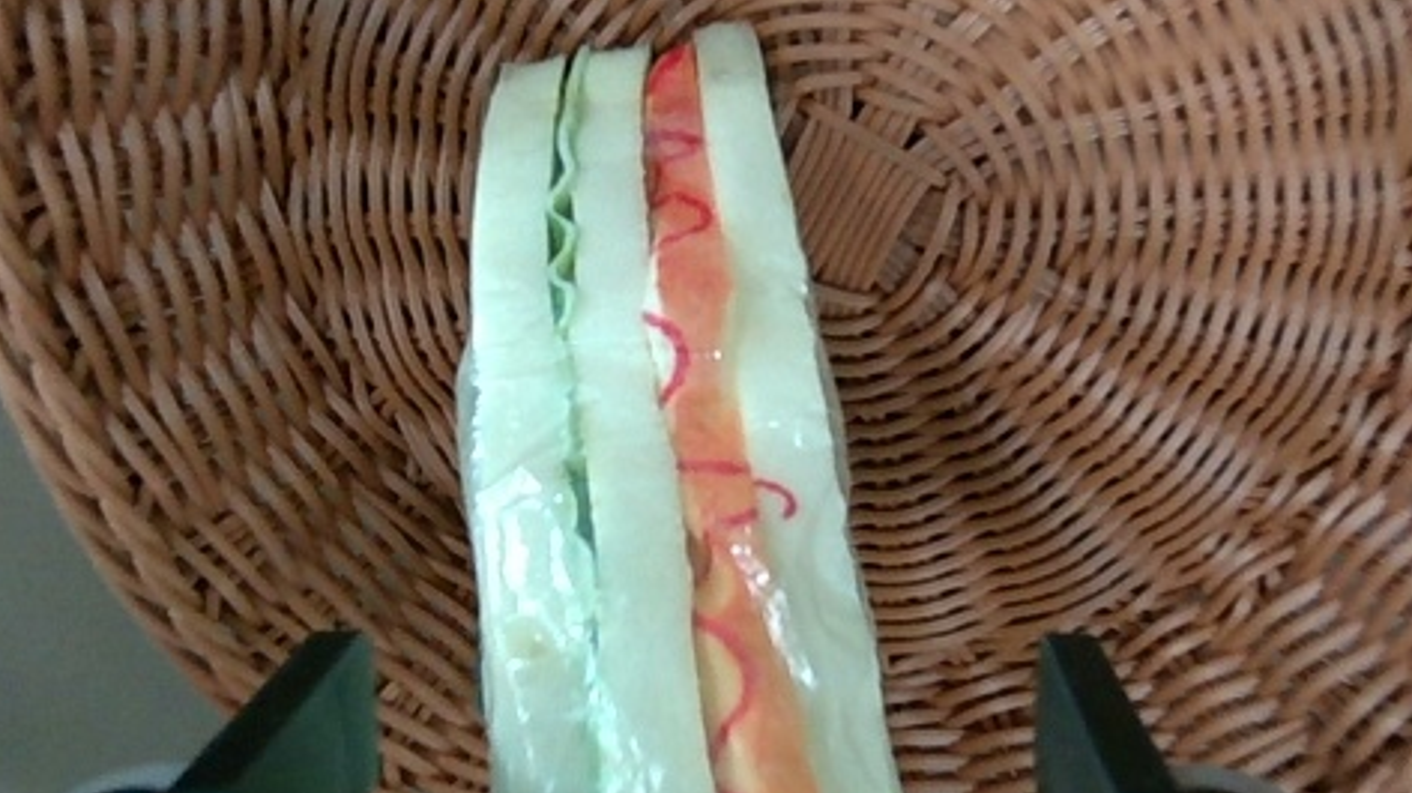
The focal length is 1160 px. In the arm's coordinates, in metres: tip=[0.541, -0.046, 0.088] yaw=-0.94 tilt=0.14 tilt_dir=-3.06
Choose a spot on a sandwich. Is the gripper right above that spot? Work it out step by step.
Sandwich: pixel (689, 540)
Spot straight below the gripper: (714, 653)
Gap right in the picture: about -0.002 m
Gap up in the picture: about 0.020 m
Picture right, in the arm's axes = (cos(yaw), sin(yaw)) = (cos(-0.94), sin(-0.94)) = (0.590, -0.808)
Picture up, in the arm's axes = (-sin(yaw), cos(yaw)) = (0.808, 0.590)
Move = gap right * picture right + gap up * picture up = -0.002 * (0.590, -0.808) + 0.020 * (0.808, 0.590) = (0.015, 0.013) m
Target = tip + move = (0.541, -0.046) + (0.015, 0.013) = (0.556, -0.033) m
Length of the move = sqrt(0.015^2 + 0.013^2) = 0.01985 m
Lined up (within 0.02 m)? 0.01985 < 0.02, so yes
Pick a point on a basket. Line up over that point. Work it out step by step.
Basket: pixel (1272, 148)
Spot straight below the gripper: (714, 653)
Gap right in the picture: about 0.094 m
Gap up in the picture: about 0.060 m
Picture right, in the arm's axes = (cos(yaw), sin(yaw)) = (cos(-0.94), sin(-0.94)) = (0.590, -0.808)
Picture up, in the arm's axes = (-sin(yaw), cos(yaw)) = (0.808, 0.590)
Move = gap right * picture right + gap up * picture up = 0.094 * (0.590, -0.808) + 0.060 * (0.808, 0.590) = (0.104, -0.041) m
Target = tip + move = (0.541, -0.046) + (0.104, -0.041) = (0.645, -0.087) m
Length of the move = sqrt(0.104^2 + (-0.041)^2) = 0.112 m
Already lined up (within 0.02 m)? 0.112 >= 0.02, so no
